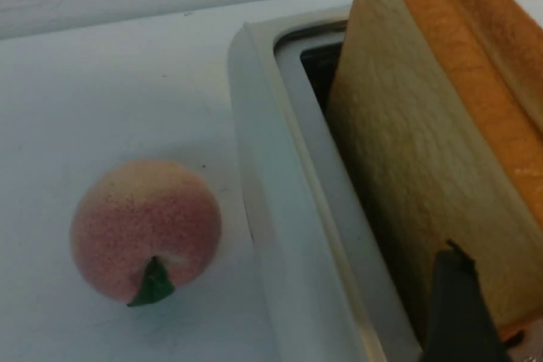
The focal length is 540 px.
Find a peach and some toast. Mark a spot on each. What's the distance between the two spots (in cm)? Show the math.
Peach: pixel (146, 227), depth ≈ 27.6 cm
Toast: pixel (446, 110), depth ≈ 13.9 cm
Difference in the image plane ≈ 13.8 cm
Depth difference = 27.6 - 13.9 = 13.7 cm
Straight-line distance = √(difference in the image plane² + depth difference²) = √(13.8² + 13.7²) = 19.4 cm
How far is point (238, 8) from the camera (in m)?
0.484
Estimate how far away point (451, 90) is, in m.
0.136
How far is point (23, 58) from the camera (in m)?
0.426
